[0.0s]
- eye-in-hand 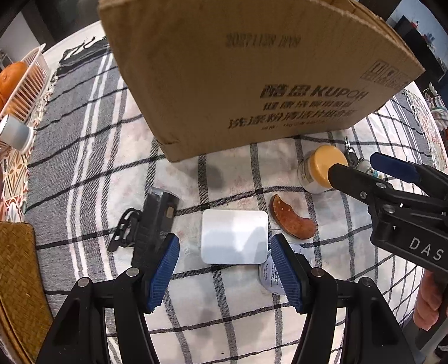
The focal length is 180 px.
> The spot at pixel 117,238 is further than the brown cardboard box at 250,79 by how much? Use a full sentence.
The spot at pixel 117,238 is farther from the camera than the brown cardboard box at 250,79 by 5.8cm.
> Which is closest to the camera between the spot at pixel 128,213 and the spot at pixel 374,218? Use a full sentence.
Of the spot at pixel 128,213 and the spot at pixel 374,218, the shallower in depth is the spot at pixel 374,218.
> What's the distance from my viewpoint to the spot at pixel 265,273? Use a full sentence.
From the viewpoint of this photo, the spot at pixel 265,273 is 13.5cm away.
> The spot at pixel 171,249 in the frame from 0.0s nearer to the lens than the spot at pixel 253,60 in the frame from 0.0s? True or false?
false
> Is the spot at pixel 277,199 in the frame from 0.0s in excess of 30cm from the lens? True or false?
false
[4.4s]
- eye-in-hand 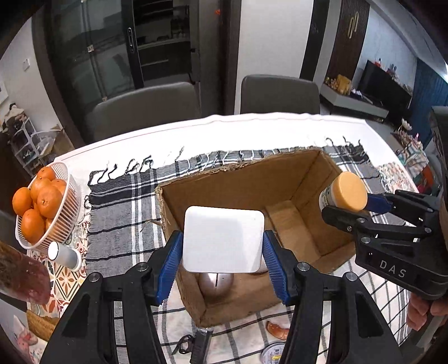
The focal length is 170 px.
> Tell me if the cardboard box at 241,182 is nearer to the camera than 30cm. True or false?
true
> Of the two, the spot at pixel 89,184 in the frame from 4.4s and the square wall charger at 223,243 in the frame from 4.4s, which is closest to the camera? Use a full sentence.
Comparing the spot at pixel 89,184 in the frame from 4.4s and the square wall charger at 223,243 in the frame from 4.4s, the smaller distance from the camera belongs to the square wall charger at 223,243 in the frame from 4.4s.
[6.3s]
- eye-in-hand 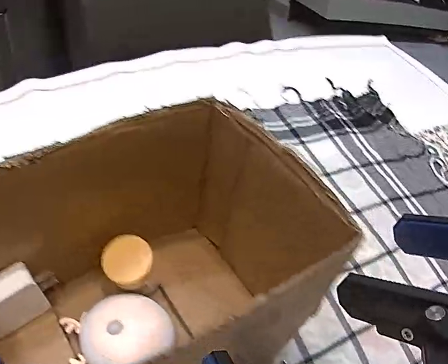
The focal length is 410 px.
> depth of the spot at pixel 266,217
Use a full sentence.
In this image, the depth of the spot at pixel 266,217 is roughly 29.6cm.
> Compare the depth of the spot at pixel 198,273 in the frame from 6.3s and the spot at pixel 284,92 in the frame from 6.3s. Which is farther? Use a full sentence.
Of the spot at pixel 198,273 in the frame from 6.3s and the spot at pixel 284,92 in the frame from 6.3s, the more distant from the viewpoint is the spot at pixel 284,92 in the frame from 6.3s.
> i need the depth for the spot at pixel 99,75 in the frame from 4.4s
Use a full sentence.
Judging by eye, the spot at pixel 99,75 in the frame from 4.4s is 86.3cm from the camera.
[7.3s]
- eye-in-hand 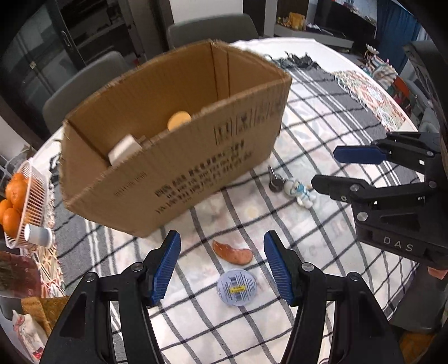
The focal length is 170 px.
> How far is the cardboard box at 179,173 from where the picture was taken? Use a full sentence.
The depth of the cardboard box at 179,173 is 15.2cm.
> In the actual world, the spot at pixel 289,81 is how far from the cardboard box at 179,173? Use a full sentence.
The Euclidean distance from the spot at pixel 289,81 to the cardboard box at 179,173 measures 13.4cm.
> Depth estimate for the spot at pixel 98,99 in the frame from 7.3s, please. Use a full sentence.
The spot at pixel 98,99 in the frame from 7.3s appears at a camera distance of 15.4cm.
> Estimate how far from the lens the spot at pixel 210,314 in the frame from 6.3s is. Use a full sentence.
The spot at pixel 210,314 in the frame from 6.3s has a depth from the camera of 32.0cm.
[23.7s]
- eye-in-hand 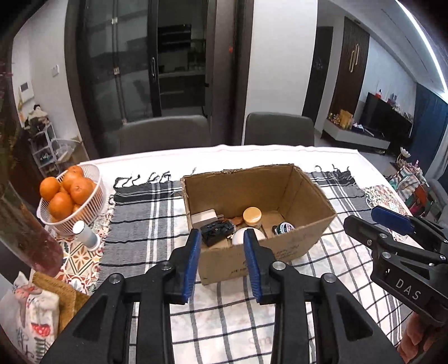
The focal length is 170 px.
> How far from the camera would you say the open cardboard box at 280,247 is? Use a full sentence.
The open cardboard box at 280,247 appears at a camera distance of 23.8cm.
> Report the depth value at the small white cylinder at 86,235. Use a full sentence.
The z-distance from the camera to the small white cylinder at 86,235 is 28.7cm.
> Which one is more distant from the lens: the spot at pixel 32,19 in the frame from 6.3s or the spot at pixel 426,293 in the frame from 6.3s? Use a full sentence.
In terms of distance to the camera, between the spot at pixel 32,19 in the frame from 6.3s and the spot at pixel 426,293 in the frame from 6.3s the larger belongs to the spot at pixel 32,19 in the frame from 6.3s.
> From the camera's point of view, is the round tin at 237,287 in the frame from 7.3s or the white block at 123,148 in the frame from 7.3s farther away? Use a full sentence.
Seen from the camera, of the white block at 123,148 in the frame from 7.3s and the round tin at 237,287 in the frame from 7.3s the further one is the white block.
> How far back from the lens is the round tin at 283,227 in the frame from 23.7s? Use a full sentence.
The distance from the camera to the round tin at 283,227 in the frame from 23.7s is 34.6cm.
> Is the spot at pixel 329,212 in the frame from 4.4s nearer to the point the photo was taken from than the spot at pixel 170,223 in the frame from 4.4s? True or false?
true
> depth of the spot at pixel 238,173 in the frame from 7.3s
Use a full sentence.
In camera coordinates, the spot at pixel 238,173 in the frame from 7.3s has a depth of 23.2cm.
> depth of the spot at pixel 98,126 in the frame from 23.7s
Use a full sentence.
The z-distance from the camera to the spot at pixel 98,126 in the frame from 23.7s is 128.5cm.
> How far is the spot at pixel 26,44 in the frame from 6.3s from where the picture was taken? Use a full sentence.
In camera coordinates, the spot at pixel 26,44 in the frame from 6.3s has a depth of 147.9cm.
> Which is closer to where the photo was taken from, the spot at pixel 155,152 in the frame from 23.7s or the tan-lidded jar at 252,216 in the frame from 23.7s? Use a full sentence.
Between the spot at pixel 155,152 in the frame from 23.7s and the tan-lidded jar at 252,216 in the frame from 23.7s, the one that comes first in depth is the tan-lidded jar at 252,216 in the frame from 23.7s.
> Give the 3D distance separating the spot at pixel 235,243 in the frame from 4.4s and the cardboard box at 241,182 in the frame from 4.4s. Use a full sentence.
Measured point to point, the spot at pixel 235,243 in the frame from 4.4s and the cardboard box at 241,182 in the frame from 4.4s are 12.7cm apart.
